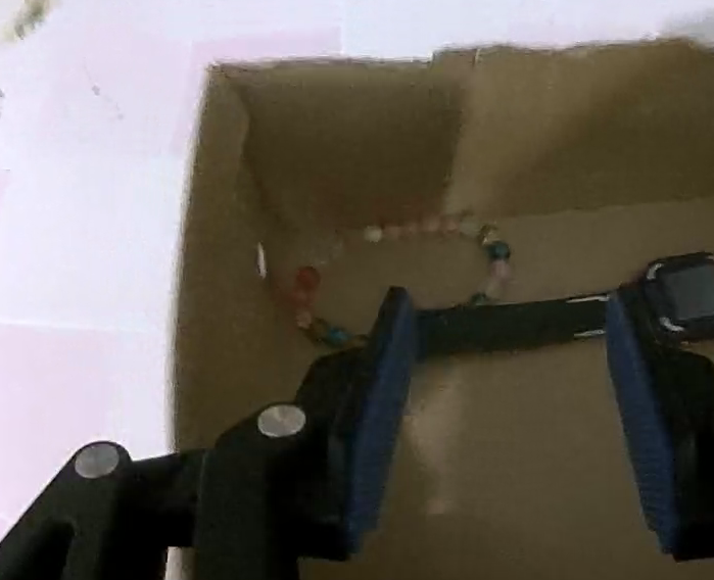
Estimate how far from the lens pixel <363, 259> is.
Close to 29.2 centimeters.

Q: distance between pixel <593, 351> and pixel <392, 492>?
Somewhere around 10.7 centimeters.

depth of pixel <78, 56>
The depth is 37.9 centimeters.

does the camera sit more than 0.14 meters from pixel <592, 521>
Yep.

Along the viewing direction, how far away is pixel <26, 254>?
Estimated at 31.4 centimeters.

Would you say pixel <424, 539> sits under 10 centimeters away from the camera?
Nope.

